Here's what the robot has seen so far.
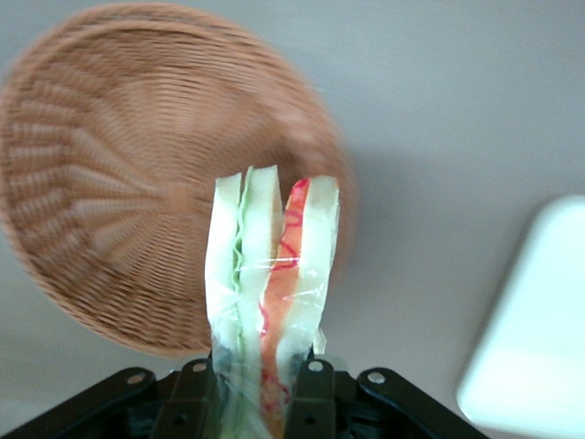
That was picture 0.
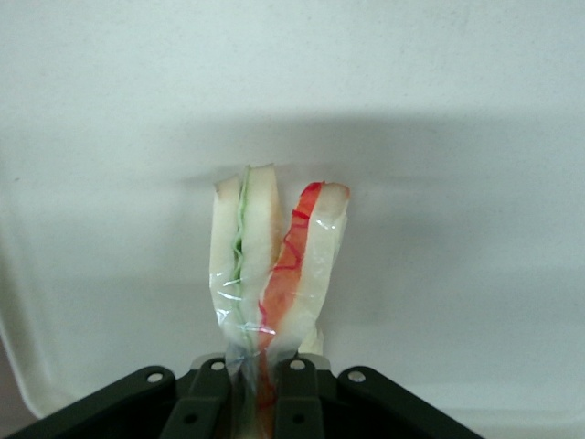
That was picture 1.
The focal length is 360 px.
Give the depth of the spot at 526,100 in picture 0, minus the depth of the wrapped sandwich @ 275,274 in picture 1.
15.7 cm

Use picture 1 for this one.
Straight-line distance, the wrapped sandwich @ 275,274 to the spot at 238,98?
8.1 cm

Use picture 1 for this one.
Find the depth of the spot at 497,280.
19.3 cm

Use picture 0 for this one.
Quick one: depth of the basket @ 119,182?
32.3 cm

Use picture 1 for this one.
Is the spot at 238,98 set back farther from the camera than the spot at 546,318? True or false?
False

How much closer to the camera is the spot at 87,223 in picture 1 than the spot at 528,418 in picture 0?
21.2 cm

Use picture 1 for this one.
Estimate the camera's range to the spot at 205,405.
9.1 cm

